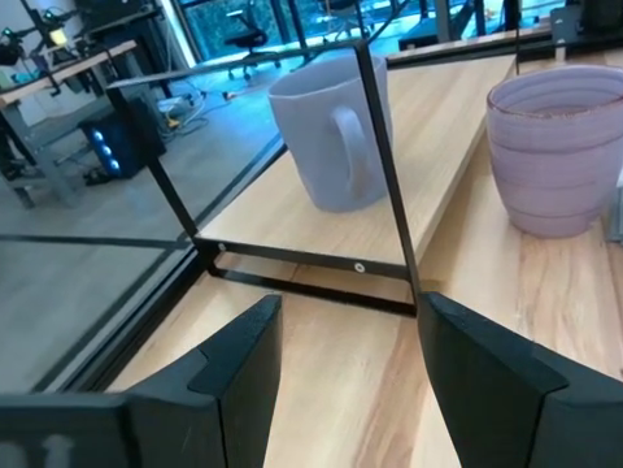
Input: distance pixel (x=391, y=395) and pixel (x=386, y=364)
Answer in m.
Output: 0.022 meters.
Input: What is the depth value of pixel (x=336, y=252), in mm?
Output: 292 millimeters.
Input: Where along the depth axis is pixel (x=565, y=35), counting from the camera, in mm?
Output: 592 millimeters.
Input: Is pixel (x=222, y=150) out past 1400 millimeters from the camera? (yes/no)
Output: Yes.
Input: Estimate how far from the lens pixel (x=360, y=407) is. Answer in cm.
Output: 24.2 centimeters.
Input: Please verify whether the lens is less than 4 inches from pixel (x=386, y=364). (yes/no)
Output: No.
